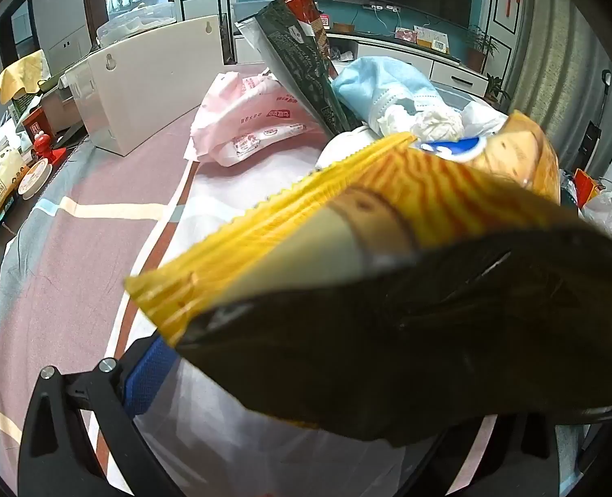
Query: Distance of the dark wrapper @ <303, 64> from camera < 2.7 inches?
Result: No.
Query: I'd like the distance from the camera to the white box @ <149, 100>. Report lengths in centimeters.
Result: About 18.5 centimeters.
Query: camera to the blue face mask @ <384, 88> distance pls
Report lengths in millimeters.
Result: About 127 millimeters.
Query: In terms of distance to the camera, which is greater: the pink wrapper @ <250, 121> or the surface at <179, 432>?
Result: The pink wrapper @ <250, 121>.
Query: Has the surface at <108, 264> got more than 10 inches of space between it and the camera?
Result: No.
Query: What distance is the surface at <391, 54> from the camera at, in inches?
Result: About 50.8 inches.
